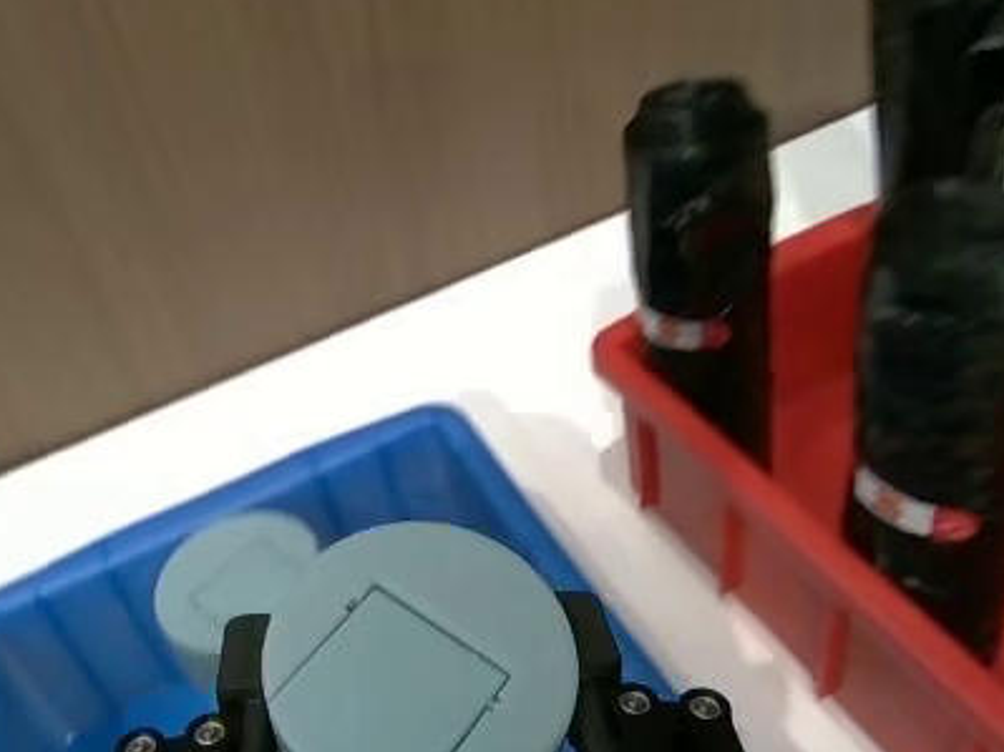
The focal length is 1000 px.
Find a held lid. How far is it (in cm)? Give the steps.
Location: (398, 680)
Edge pixels: (266, 697), (577, 672)
Size in pixels = √((577 − 266)² + (697 − 672)²) = 312 px
Physical size ≈ 5.0 cm
Distance = focal length × physical size ÷ size in pixels = 1000 × 5.0 ÷ 312 = 16.0 cm
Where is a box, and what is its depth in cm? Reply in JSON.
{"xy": [31, 650], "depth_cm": 31.1}
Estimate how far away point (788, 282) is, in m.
0.36
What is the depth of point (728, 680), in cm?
31.2
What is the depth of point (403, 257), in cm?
49.9
